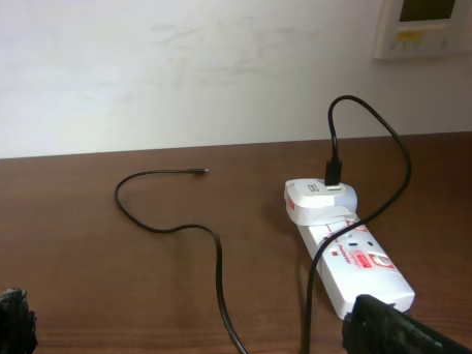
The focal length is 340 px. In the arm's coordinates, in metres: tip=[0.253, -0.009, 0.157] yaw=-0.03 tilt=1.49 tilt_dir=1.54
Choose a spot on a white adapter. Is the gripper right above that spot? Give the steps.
White adapter: at (356, 269)
Going straight down, the gripper lands: below the picture
Offset right in the picture ≈ 0.138 m
Offset up in the picture ≈ 0.159 m
Picture right, in the arm's axes = (cos(yaw), sin(yaw)) = (cos(-0.03), sin(-0.03)) = (1.000, -0.030)
Picture up, in the arm's axes = (-sin(yaw), cos(yaw)) = (0.030, 1.000)
Move = offset right · picture right + offset up · picture up = 0.138 · (1.000, -0.030) + 0.159 · (0.030, 1.000) = (0.143, 0.155) m
New position = tip + move = (0.253, -0.009) + (0.143, 0.155) = (0.396, 0.146) m
Length of the move = √(0.143² + 0.155²) = 0.211 m
Lined up (within 0.02 m)? 0.211 ≥ 0.02, so no
